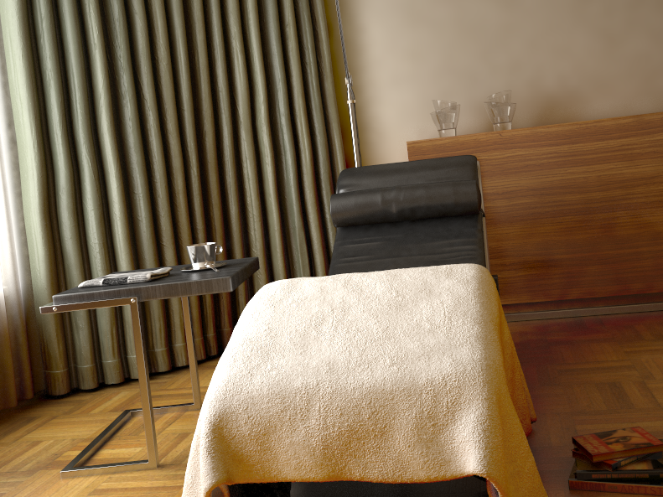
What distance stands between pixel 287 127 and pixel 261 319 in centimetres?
199

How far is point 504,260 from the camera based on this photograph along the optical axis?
3439 mm

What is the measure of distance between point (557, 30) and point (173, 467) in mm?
2797

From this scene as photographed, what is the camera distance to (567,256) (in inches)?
133

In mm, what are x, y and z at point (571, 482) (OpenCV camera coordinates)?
(547, 532, 1705)

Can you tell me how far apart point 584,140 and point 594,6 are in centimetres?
83

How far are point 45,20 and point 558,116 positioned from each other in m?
2.45

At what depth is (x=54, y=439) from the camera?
2572mm

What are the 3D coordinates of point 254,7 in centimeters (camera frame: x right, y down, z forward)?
(-37, -115, 349)

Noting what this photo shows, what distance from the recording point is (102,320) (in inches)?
123

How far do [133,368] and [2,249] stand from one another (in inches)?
28.0

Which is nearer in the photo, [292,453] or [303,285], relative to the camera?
[292,453]

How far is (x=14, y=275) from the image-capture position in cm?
295

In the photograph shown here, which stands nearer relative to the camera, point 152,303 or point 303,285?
point 303,285

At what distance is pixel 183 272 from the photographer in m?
2.38

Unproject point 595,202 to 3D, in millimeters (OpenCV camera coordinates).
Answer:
(1207, -209, 3320)

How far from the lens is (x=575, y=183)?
10.9ft

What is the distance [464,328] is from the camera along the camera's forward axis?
1.57 meters

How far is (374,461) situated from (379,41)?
2863 mm

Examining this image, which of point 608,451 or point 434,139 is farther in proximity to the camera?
point 434,139

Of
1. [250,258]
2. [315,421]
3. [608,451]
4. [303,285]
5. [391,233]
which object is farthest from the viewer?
[391,233]

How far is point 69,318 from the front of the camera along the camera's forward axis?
124 inches

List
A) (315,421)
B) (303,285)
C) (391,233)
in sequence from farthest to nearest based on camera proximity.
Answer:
(391,233), (303,285), (315,421)
